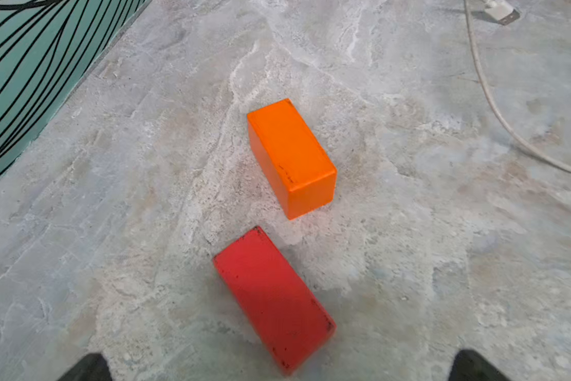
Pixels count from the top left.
**gripper aperture needed for the red block near (292, 323), in inches? Just the number.**
1.2

**Longest side of the red block near (292, 323) — how long, in inches? Just the number.**
2.4

